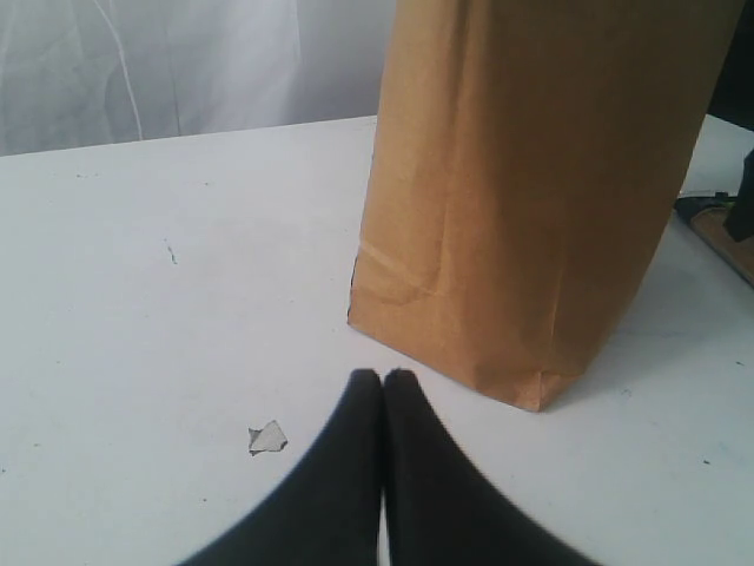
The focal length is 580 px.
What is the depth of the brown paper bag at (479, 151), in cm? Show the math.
Actual span ≈ 15.6 cm
Edge pixels: (378, 117), (668, 216)
Span in the image = √((668 - 378)² + (216 - 117)²) = 306 px
Depth = focal length · actual span / span in the image = 580 · 15.6 / 306 = 29.6 cm
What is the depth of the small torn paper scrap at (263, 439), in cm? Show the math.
Actual span ≈ 1.9 cm
Edge pixels: (248, 444), (283, 433)
Span in the image = √((283 - 248)² + (444 - 433)²) = 37 px
Depth = focal length · actual span / span in the image = 580 · 1.9 / 37 = 29.8 cm
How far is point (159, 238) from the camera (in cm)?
48.9
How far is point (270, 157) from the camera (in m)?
0.65
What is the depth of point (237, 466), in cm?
29.8
